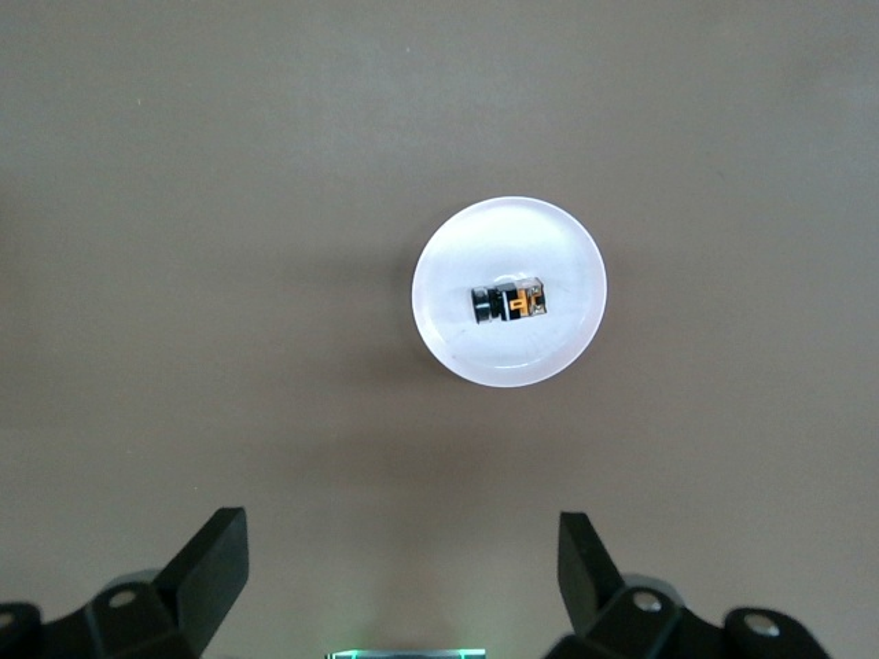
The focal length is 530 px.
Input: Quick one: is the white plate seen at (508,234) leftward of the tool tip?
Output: no
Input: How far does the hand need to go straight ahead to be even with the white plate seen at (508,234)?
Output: Close to 355 mm.
